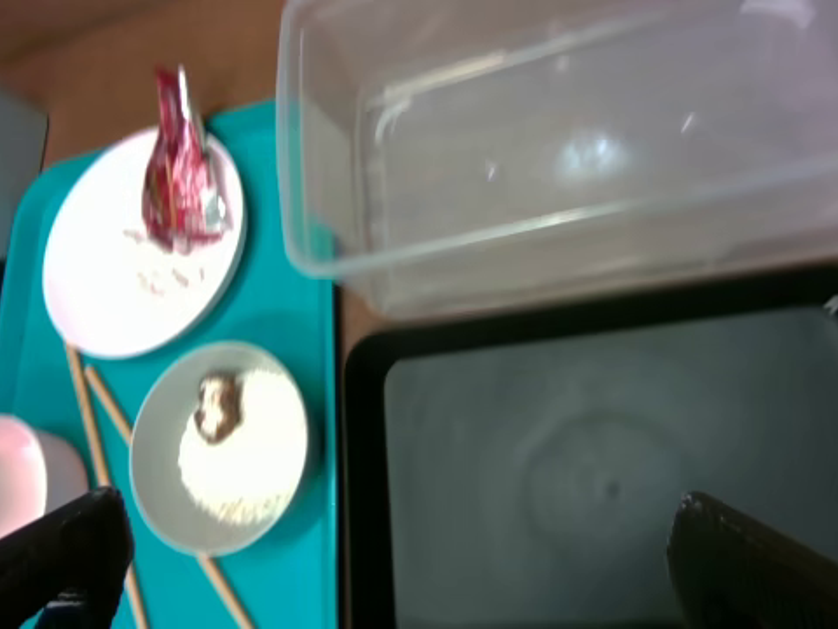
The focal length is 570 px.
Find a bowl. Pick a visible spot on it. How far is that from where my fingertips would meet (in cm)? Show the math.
Where the fingertips would meet: pixel (395, 520), depth ≈ 9.5 cm
Bowl: pixel (189, 530), depth ≈ 33.1 cm
Forward = object depth − fingertip depth = 33.1 − 9.5 = 23.6 cm
Right of the fingertips ≈ -12.1 cm
Down from the fingertips ≈ 9.3 cm
Distance = √(forward² + right² + down²) = √(23.6² + (-12.1)² + 9.3²) = 28.1 cm
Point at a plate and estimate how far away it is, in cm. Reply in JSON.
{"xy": [131, 294], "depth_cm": 43.5}
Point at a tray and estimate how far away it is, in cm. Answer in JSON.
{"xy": [271, 313], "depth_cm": 39.6}
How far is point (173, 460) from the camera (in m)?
0.364
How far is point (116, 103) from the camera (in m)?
0.518
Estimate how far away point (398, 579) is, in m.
0.317
